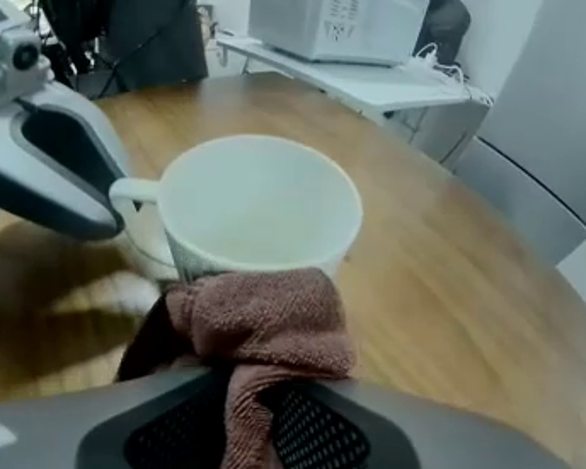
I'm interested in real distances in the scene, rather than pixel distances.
- line length the point at (419, 227) to the point at (341, 272): 123 mm.
- the point at (419, 227) distance to camera: 275 mm.
- point-to-point distance the point at (421, 92)–the point at (261, 326): 755 mm.
- the point at (123, 169) observed depth: 135 mm.
- the point at (55, 326) depth from viewpoint: 124 mm.
- the point at (261, 326) depth value: 92 mm.
